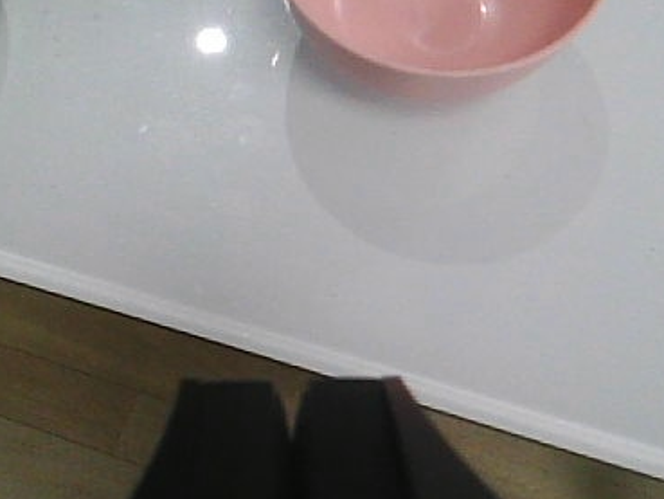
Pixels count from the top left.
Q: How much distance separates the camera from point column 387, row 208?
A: 0.366 meters.
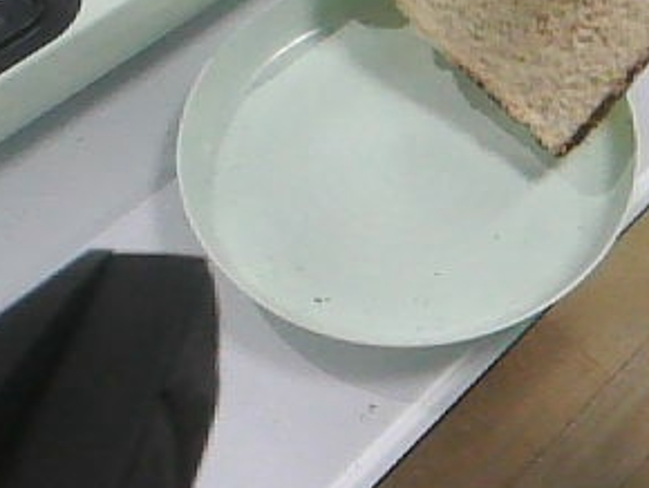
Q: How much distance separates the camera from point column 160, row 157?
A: 0.468 meters.
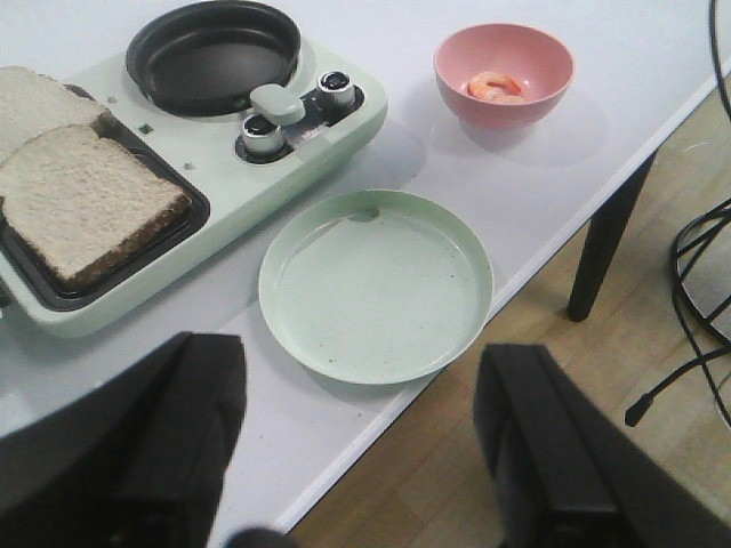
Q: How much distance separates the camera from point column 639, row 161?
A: 0.545 meters.
